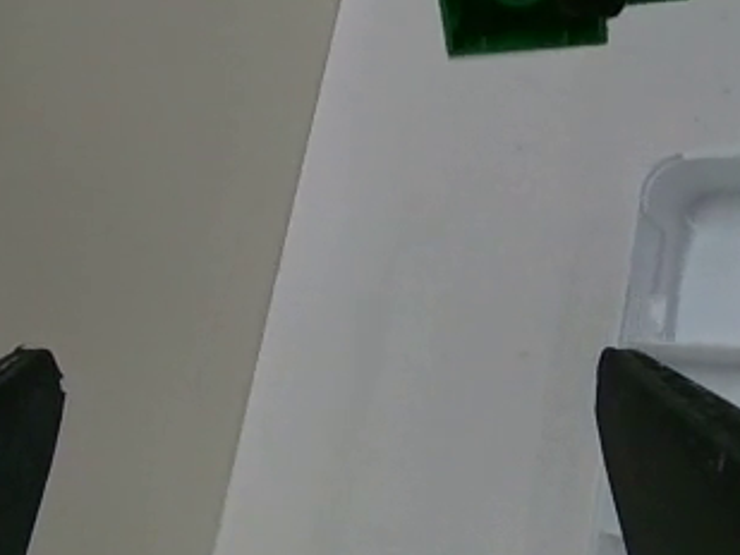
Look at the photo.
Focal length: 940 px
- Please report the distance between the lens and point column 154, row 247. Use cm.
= 56.1
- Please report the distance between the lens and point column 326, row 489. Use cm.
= 54.5
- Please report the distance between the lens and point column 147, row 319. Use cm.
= 55.7
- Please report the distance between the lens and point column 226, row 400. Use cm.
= 60.1
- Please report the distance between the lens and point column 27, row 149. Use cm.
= 50.1
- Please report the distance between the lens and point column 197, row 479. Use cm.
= 58.1
